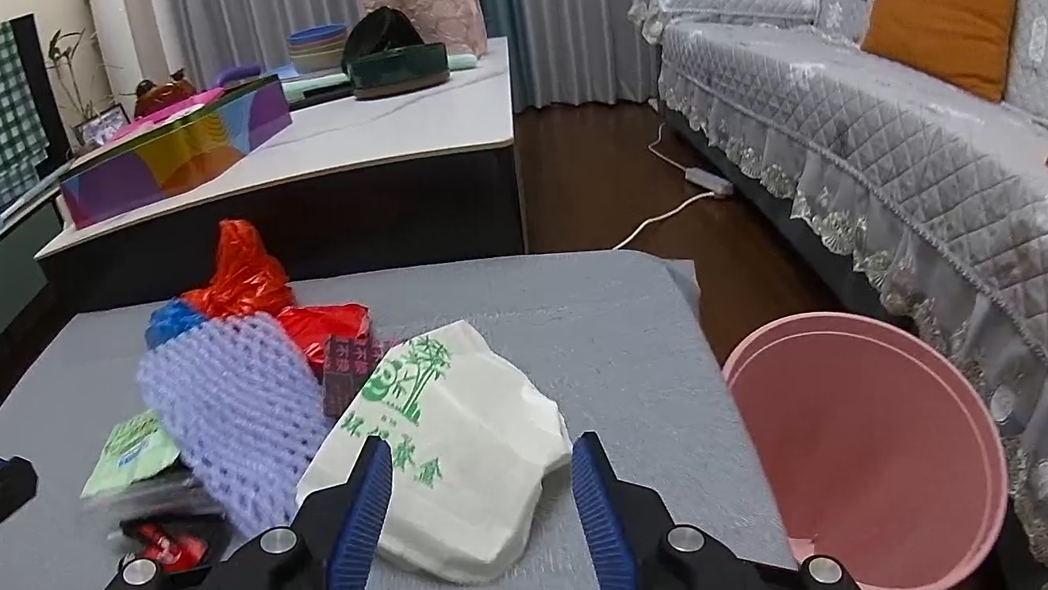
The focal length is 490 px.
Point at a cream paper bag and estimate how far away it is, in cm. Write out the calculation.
Location: (470, 431)
Edge pixels: (357, 397), (535, 505)
Size in pixels = √((535 - 357)² + (505 - 397)²) = 208 px
True size ≈ 9.0 cm
Distance from the camera = focal length · true size / size in pixels = 490 · 9.0 / 208 = 21.2 cm
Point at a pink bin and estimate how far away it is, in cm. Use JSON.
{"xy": [879, 449], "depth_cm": 33.4}
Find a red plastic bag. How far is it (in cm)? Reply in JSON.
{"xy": [249, 280], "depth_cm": 33.6}
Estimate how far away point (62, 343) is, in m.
0.420
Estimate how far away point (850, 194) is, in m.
0.562
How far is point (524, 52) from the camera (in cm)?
186.4
